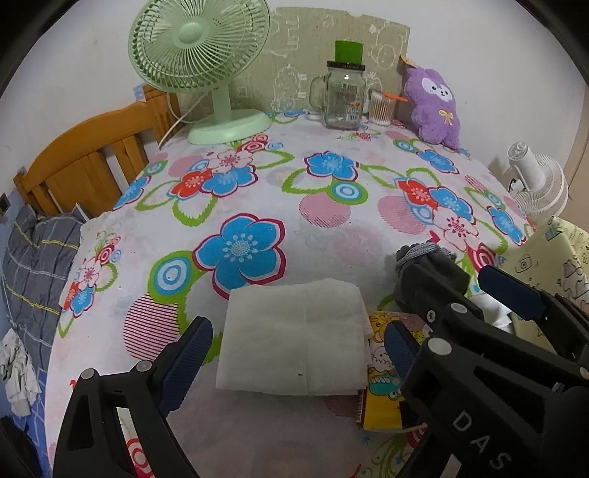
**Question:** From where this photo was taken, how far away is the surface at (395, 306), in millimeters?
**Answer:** 162

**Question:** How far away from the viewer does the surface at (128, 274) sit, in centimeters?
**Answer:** 17.8

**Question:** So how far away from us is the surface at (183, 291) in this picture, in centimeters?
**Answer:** 17.0

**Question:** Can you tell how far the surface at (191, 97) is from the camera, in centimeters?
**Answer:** 40.8

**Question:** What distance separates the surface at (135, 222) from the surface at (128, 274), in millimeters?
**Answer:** 82

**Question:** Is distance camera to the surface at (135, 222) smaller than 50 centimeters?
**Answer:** Yes.

